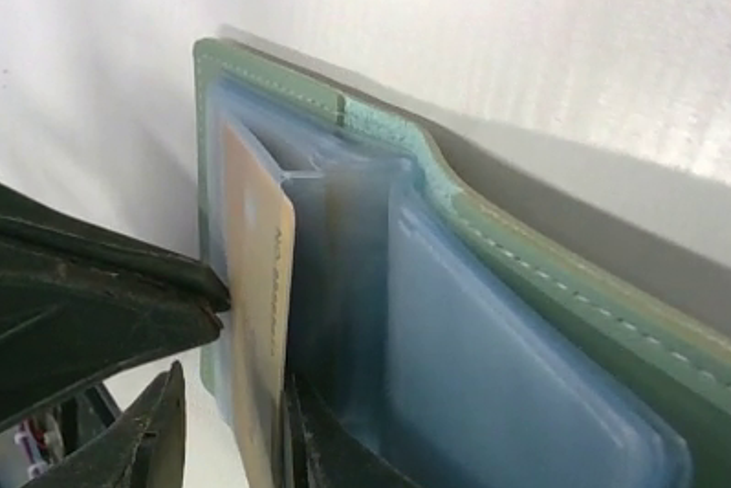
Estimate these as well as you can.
[request] fingertips—the card holder at pixel column 436, row 367 distance?
[reply] The straight-line distance between the gripper tips and the card holder at pixel column 436, row 367 is 2.1 in.
[request] gripper pushed 0.3 in where it points... still short of the golden-tan card?
[reply] Yes
[request] Check whether the end effector's approach axis comes within 0.6 in of the golden-tan card.
[reply] No
